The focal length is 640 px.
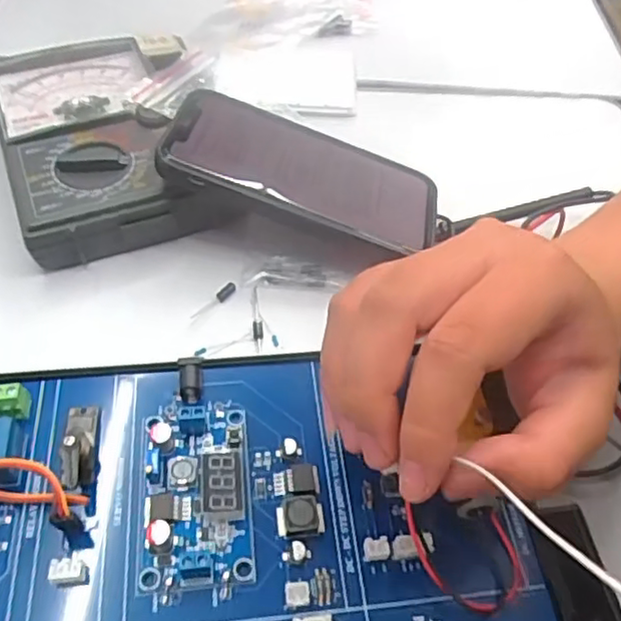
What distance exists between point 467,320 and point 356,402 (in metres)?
0.039

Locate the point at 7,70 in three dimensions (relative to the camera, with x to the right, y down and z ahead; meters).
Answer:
(-0.182, -0.144, 0.385)

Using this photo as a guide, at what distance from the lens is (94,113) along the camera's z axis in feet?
1.185

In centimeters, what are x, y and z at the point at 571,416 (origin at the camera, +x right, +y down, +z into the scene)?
(8.0, 3.2, 19.6)

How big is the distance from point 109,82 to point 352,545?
309mm

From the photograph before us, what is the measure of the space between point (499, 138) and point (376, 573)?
1.190 ft

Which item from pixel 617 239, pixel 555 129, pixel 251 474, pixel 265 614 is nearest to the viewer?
pixel 265 614

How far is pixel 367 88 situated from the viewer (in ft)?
1.470

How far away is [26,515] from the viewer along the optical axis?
0.750ft

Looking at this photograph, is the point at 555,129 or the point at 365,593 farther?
the point at 555,129

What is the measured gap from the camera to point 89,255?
339 millimetres

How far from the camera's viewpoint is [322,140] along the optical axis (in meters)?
0.363

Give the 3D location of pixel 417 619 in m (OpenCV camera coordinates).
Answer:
(0.036, 0.105, 0.216)

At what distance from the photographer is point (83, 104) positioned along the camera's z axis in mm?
364

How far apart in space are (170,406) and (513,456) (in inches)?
5.36

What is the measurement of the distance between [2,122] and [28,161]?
0.039 meters

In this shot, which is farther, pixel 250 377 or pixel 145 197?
pixel 145 197

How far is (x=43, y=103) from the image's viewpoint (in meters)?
0.373

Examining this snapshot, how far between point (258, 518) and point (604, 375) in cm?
12.9

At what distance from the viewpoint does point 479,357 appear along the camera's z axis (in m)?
0.174

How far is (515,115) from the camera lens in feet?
1.539

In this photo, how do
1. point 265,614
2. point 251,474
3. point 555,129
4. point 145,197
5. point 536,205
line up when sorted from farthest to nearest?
point 555,129 → point 536,205 → point 145,197 → point 251,474 → point 265,614

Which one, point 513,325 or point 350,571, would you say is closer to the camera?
point 513,325
